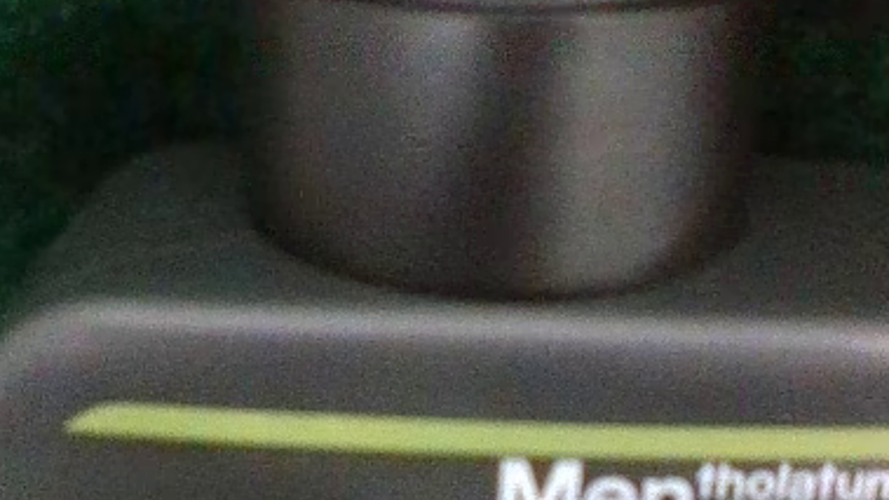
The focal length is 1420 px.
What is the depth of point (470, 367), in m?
0.076
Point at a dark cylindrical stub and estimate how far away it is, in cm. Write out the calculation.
Position in the image: (503, 38)
Edge pixels: (252, 75), (747, 75)
Apparent size = 747 - 252 = 495 px
True size: about 2.7 cm
Distance = focal length * true size / apparent size = 1420 * 2.7 / 495 = 7.7 cm
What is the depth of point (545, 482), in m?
0.079
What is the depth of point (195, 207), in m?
0.089
